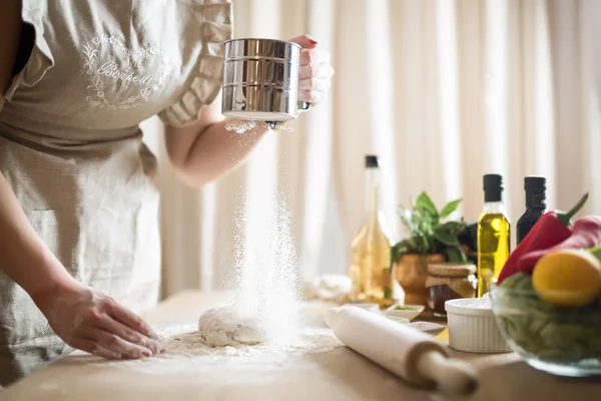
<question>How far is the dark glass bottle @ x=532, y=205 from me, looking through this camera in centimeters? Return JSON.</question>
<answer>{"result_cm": 141}</answer>
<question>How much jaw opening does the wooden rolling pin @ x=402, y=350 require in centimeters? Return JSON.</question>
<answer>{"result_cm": 6}</answer>
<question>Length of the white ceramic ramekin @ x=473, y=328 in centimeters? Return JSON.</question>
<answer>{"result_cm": 10}</answer>
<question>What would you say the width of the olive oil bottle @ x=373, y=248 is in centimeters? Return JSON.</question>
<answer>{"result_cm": 7}</answer>
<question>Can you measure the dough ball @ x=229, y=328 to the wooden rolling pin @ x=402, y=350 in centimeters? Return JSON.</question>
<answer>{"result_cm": 31}</answer>
